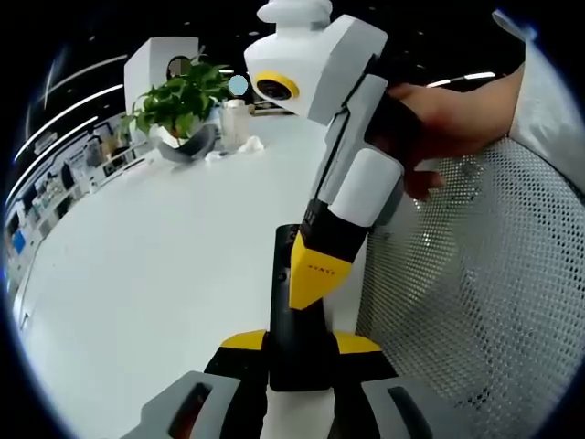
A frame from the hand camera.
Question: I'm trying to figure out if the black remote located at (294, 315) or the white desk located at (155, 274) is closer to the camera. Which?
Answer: The black remote.

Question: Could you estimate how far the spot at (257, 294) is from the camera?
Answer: About 5.9 inches.

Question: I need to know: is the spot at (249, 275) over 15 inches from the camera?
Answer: No.

